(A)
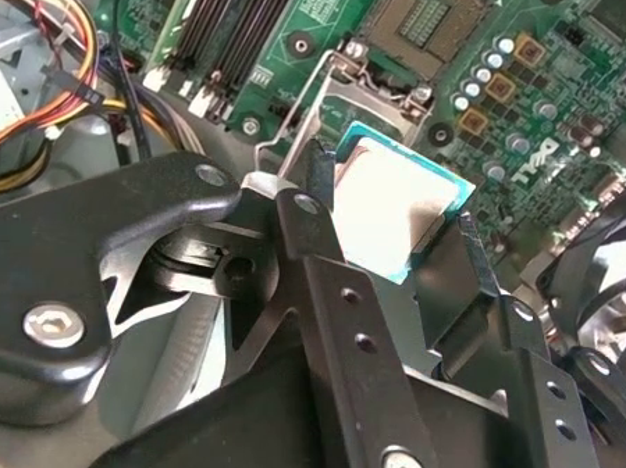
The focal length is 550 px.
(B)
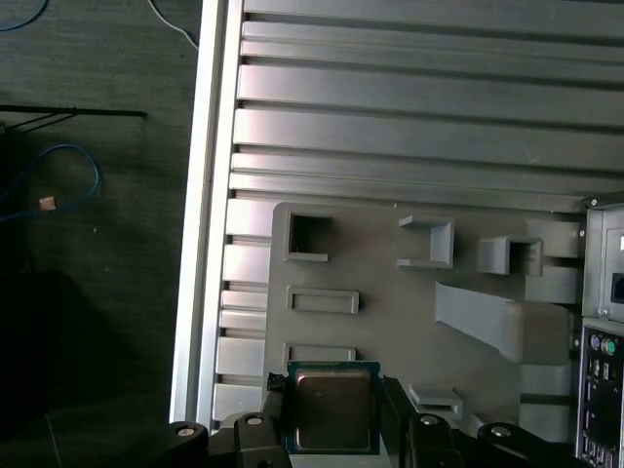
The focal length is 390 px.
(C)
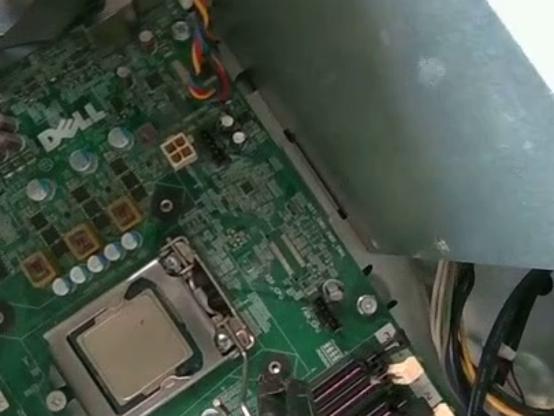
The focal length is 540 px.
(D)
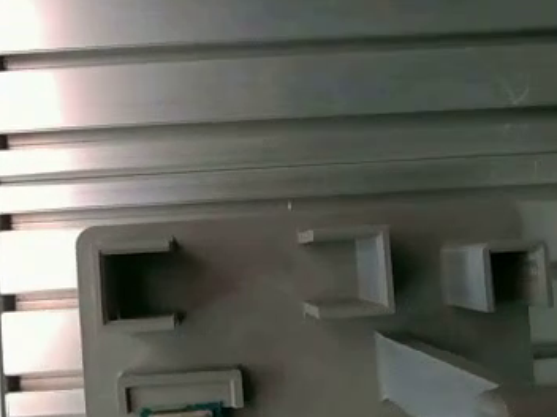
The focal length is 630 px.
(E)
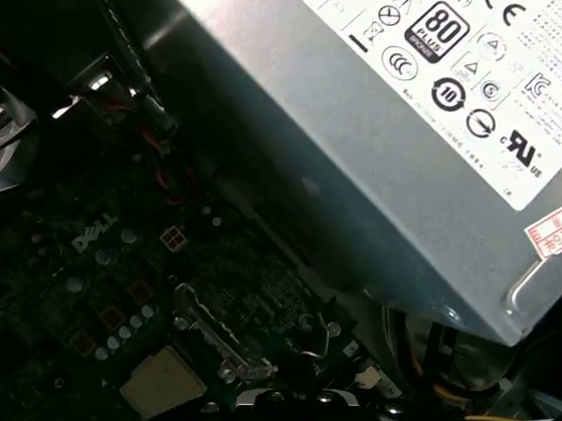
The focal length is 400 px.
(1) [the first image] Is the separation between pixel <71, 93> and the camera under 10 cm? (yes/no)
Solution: No
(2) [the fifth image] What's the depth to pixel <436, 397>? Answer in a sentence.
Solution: The camera sees pixel <436, 397> at a depth of 20.0 cm.
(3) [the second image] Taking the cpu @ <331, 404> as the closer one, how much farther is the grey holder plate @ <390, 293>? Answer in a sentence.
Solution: With the cpu @ <331, 404> set to zero depth, the grey holder plate @ <390, 293> sits at 17.8 cm.
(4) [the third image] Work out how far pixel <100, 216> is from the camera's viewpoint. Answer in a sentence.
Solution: The depth at pixel <100, 216> is 20.6 cm.
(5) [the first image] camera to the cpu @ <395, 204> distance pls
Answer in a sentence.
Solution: The cpu @ <395, 204> has a depth from the camera of 14.7 cm.
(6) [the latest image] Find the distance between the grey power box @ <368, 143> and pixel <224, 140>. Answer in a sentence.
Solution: A straight line from the grey power box @ <368, 143> to pixel <224, 140> would be 8.9 cm long.
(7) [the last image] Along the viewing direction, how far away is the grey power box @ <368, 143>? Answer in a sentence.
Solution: The grey power box @ <368, 143> sits 7.6 cm from the camera.
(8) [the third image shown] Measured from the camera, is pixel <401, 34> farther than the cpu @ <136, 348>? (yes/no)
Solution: No
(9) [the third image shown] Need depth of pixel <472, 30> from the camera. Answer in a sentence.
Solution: Pixel <472, 30> is at a depth of 8.7 cm.
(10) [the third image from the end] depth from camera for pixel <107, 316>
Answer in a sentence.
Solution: The distance from the camera to pixel <107, 316> is 20.0 cm.
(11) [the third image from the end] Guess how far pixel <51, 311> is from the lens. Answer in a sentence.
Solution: Pixel <51, 311> appears at a camera distance of 20.3 cm.
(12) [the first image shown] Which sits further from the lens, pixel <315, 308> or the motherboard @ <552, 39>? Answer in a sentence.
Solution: Ranking the motherboard @ <552, 39> and pixel <315, 308> by depth, the farther comes out as the motherboard @ <552, 39>.
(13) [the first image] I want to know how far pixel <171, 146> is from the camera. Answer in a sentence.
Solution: Along the camera's viewing axis, pixel <171, 146> is 27.0 cm out.
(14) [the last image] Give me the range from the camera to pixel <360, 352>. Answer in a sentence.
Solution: Pixel <360, 352> sits 20.8 cm from the camera.
